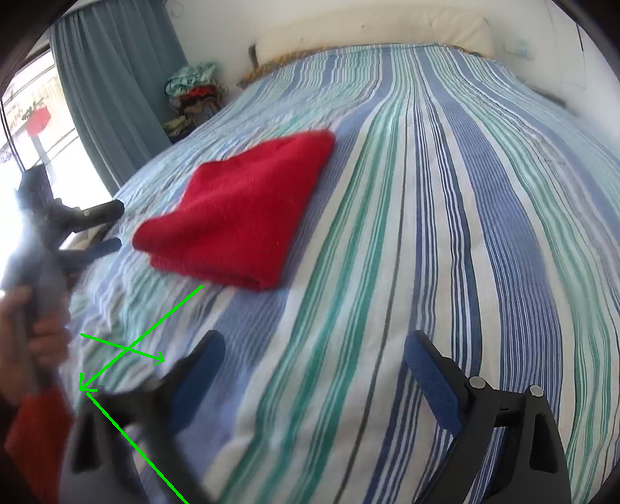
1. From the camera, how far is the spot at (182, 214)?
22.3 centimetres.
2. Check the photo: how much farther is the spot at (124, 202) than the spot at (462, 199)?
41.2 centimetres.
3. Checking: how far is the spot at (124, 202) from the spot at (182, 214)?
65.8 centimetres.
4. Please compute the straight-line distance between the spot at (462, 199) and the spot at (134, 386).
37.3 centimetres.
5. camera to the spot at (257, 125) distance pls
65.4 centimetres.
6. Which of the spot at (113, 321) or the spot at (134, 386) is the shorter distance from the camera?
The spot at (134, 386).
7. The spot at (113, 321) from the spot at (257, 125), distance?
68.3 centimetres.
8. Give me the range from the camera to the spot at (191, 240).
21.8 centimetres.
